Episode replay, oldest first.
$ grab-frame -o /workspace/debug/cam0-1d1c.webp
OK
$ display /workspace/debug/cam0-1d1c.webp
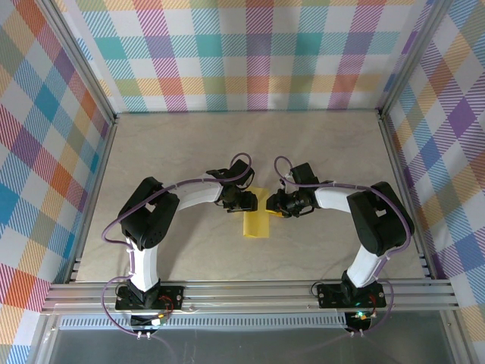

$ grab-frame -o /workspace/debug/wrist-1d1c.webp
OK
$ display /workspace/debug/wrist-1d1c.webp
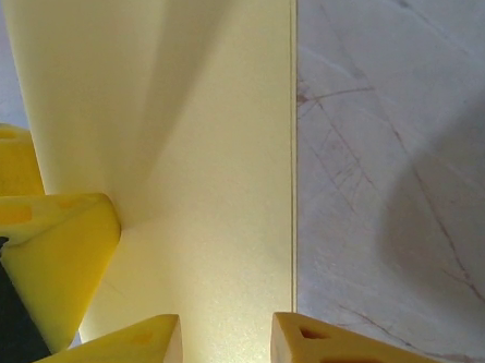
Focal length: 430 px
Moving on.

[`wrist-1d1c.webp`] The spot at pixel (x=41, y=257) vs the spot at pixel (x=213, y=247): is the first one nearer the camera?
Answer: Yes.
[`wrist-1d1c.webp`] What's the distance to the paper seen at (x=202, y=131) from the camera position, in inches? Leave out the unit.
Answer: 4.0
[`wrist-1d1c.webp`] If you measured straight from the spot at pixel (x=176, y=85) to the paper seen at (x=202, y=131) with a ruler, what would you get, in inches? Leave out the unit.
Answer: 0.5
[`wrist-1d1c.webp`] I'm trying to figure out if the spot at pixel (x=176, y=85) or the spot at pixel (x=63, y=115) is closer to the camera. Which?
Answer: spot at pixel (x=176, y=85)
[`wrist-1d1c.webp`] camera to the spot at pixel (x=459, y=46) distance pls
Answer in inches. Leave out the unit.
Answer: 2.4
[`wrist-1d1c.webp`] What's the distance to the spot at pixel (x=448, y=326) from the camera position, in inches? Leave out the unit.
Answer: 3.0
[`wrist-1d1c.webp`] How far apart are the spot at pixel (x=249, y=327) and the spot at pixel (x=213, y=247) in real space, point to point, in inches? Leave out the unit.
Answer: 0.9
